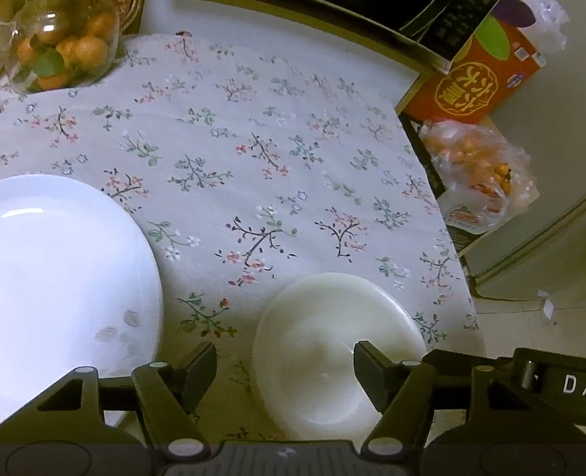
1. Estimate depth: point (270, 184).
~31.5 centimeters
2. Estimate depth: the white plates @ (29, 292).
~15.8 centimeters
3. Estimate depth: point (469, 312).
~33.3 centimeters
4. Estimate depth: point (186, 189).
~27.0 centimeters
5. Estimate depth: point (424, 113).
~75.0 centimeters
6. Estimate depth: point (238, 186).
~29.8 centimeters
